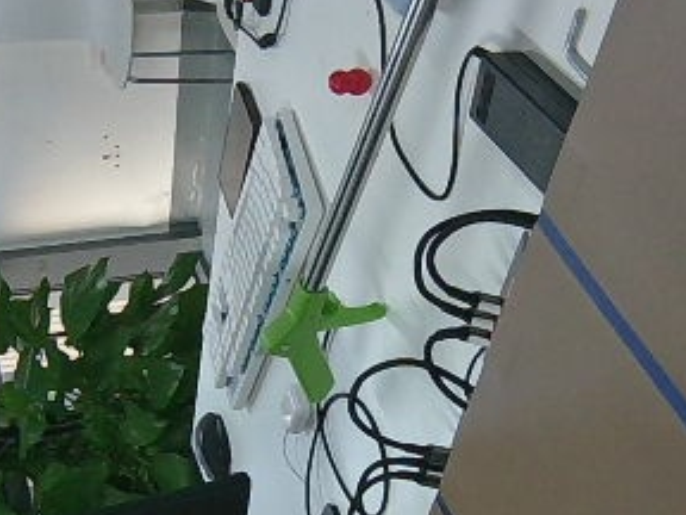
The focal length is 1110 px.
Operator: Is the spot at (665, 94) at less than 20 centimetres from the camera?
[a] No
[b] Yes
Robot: a
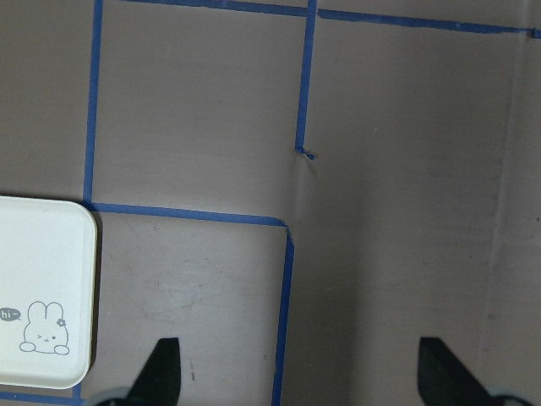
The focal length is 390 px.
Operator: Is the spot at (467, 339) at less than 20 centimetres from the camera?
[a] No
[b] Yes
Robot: a
